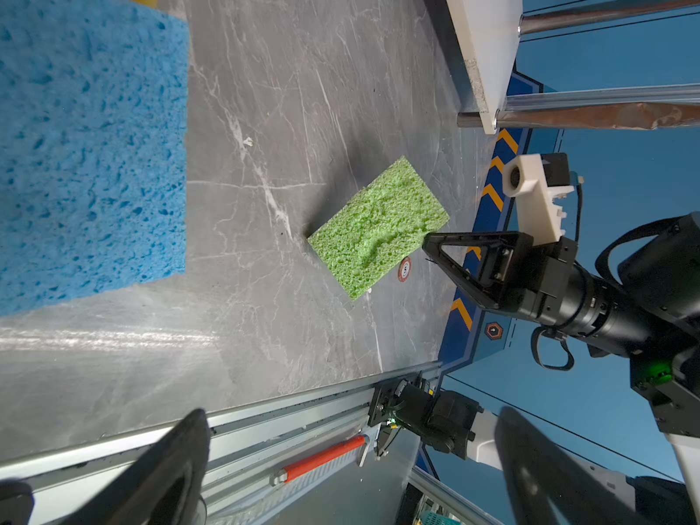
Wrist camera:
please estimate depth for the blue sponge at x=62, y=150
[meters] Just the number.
0.113

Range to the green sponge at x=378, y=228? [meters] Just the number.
0.274

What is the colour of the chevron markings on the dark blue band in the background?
The chevron markings are yellow-orange.

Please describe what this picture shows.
A black robotic gripper reaches towards a green sponge on a grey, veined surface, with a blue sponge nearby, another robotic arm and a blue wall in the background.

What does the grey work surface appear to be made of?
Marble or a marble-patterned material

